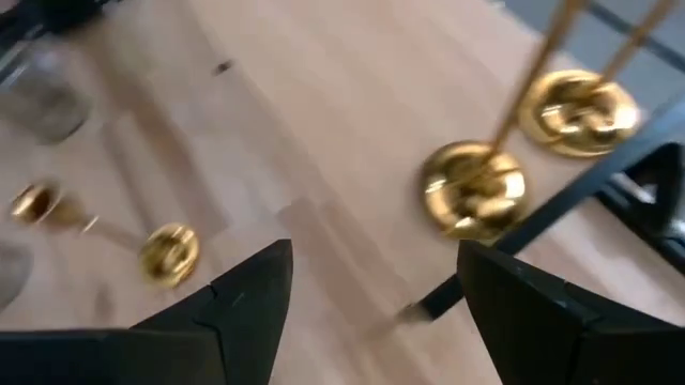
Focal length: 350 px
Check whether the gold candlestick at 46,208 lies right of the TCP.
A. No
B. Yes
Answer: A
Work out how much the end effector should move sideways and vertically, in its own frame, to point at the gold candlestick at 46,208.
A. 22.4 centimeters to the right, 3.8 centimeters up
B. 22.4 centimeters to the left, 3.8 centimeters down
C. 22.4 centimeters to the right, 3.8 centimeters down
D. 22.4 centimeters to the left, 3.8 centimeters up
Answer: B
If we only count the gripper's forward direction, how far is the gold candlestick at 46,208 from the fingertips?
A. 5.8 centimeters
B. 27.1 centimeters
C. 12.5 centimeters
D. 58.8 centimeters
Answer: C
